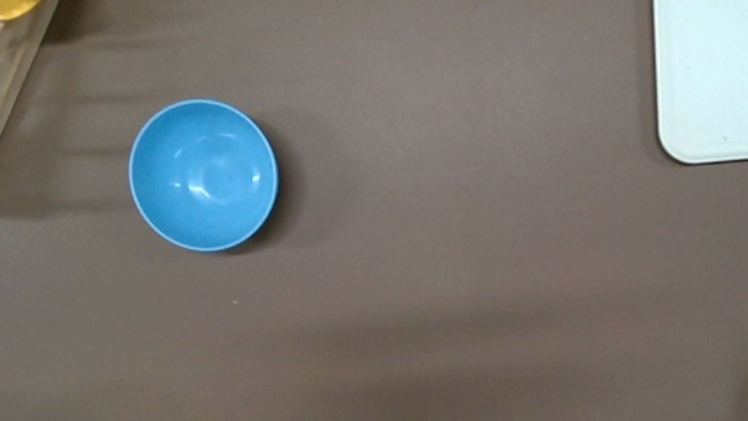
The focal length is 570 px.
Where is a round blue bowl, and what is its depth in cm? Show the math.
Position in the image: (203, 166)
Opposite edges: (203, 100), (203, 250)
Size in pixels = 250 - 100 = 150 px
Actual size ~ 13.4 cm
Distance = focal length * actual size / size in pixels = 570 * 13.4 / 150 = 50.9 cm
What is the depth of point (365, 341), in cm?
57.2
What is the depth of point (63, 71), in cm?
54.4
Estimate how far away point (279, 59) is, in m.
0.538
